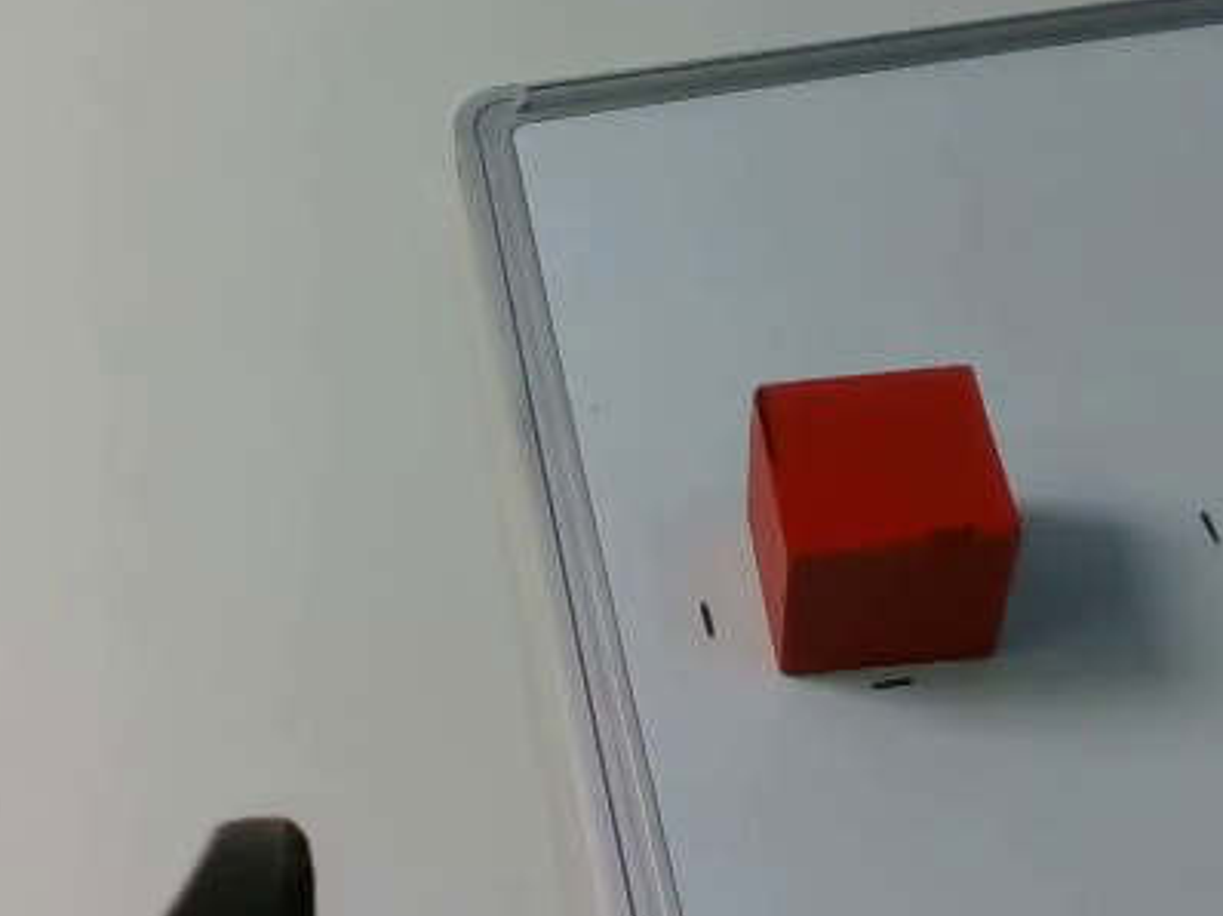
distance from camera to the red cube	0.41 metres
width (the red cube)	0.06 metres
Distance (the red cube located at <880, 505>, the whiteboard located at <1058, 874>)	0.09 metres
